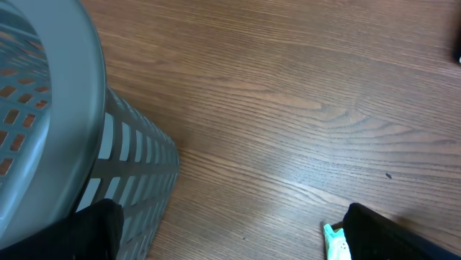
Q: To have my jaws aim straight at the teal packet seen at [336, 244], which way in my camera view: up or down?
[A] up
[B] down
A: [B] down
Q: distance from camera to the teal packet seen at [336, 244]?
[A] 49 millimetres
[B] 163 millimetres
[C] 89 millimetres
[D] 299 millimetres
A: [D] 299 millimetres
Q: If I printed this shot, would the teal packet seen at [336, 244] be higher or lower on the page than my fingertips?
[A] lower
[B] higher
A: [A] lower
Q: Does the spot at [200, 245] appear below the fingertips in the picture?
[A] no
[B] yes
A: [B] yes
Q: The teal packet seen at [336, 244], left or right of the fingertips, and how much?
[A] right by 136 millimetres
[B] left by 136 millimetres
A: [A] right by 136 millimetres
